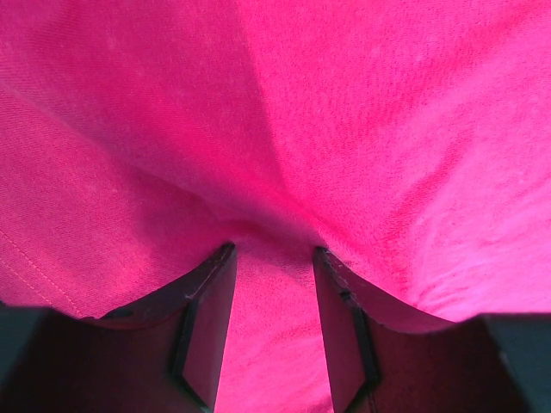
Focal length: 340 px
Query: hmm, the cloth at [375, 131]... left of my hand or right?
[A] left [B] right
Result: B
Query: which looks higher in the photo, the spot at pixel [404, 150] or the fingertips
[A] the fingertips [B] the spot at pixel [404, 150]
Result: B
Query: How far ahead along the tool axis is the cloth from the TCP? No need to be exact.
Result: 3 cm
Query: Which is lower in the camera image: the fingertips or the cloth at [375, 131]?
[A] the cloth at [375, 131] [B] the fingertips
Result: B
